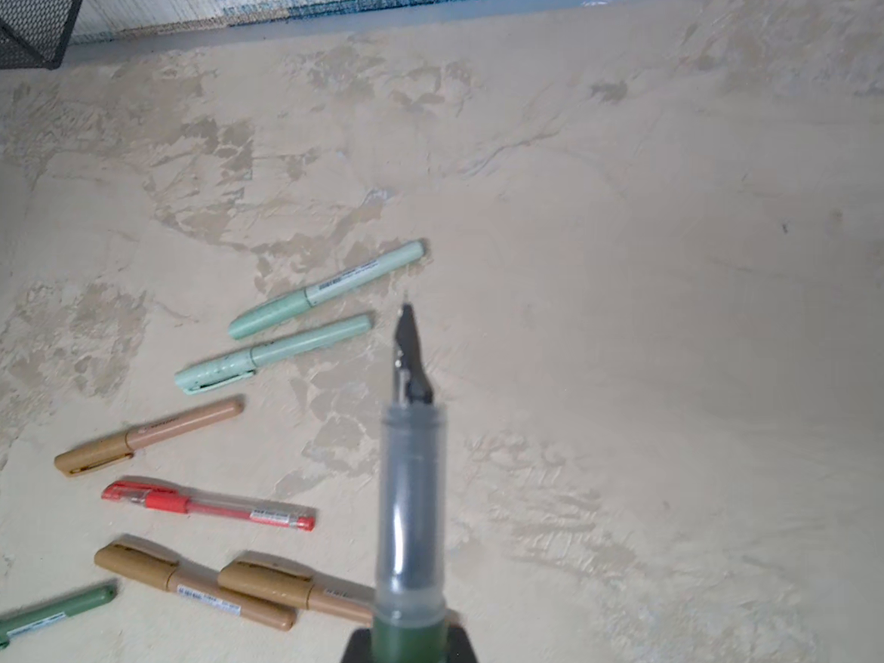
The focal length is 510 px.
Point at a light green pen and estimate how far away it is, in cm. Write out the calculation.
Position in the image: (311, 296)
Edges: (228, 331), (424, 249)
Span in pixels = √((424 − 228)² + (331 − 249)²) = 212 px
Physical span ≈ 13.8 cm
Depth = focal length × physical span ÷ span in pixels = 510 × 13.8 ÷ 212 = 33.2 cm
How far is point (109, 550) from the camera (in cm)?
31.7
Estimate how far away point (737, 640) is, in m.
0.229
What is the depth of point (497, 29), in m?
0.366
